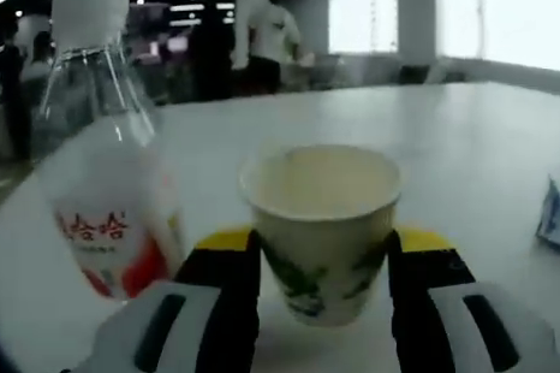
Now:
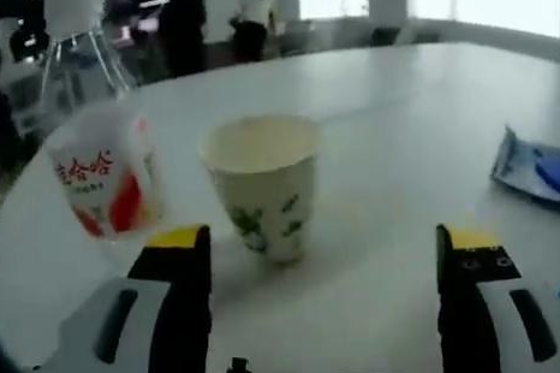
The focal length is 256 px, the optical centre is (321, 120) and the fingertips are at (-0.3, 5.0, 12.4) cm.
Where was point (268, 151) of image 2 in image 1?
[327, 193]
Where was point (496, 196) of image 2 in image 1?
[540, 255]
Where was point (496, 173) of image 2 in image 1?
[541, 231]
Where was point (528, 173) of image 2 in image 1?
out of view
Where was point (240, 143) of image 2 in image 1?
[290, 180]
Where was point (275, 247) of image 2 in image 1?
[331, 311]
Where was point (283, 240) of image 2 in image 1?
[342, 302]
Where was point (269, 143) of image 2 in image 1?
[327, 183]
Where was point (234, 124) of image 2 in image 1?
[278, 157]
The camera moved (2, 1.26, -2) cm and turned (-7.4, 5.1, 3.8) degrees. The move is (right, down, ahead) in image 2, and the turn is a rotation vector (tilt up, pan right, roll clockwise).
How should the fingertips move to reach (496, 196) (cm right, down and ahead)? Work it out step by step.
Match in image 1: (540, 255)
Lens distortion: too large to triangulate
Estimated depth ≈ 17.9 cm
Right of the camera ≈ 15.5 cm
Down from the camera ≈ 6.8 cm
Offset = (right, down, depth) − fingertips = (15.5, 6.8, 17.9) − (-0.3, 5.0, 12.4) = (15.8, 1.8, 5.5) cm
Is that point where the fingertips would close? no
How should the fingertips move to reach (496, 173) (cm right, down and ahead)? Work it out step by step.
Match in image 1: (541, 231)
Lens distortion: too large to triangulate
Estimated depth ≈ 18.7 cm
Right of the camera ≈ 15.8 cm
Down from the camera ≈ 4.8 cm
Offset = (right, down, depth) − fingertips = (15.8, 4.8, 18.7) − (-0.3, 5.0, 12.4) = (16.1, -0.2, 6.3) cm
Is that point where the fingertips would close? no
